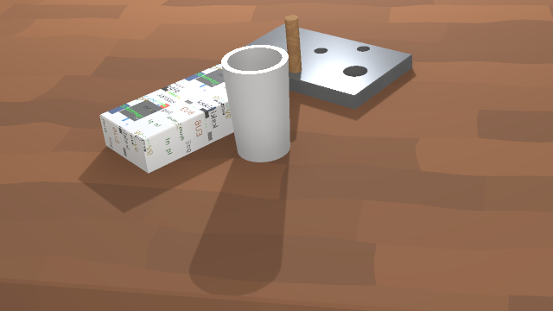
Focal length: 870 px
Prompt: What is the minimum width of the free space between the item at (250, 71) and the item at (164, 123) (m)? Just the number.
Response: 0.015

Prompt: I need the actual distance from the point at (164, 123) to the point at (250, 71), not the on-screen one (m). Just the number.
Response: 0.078

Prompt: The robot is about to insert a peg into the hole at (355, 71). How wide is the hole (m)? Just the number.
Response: 0.022

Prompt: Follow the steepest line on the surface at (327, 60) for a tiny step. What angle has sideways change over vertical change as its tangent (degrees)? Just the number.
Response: 90

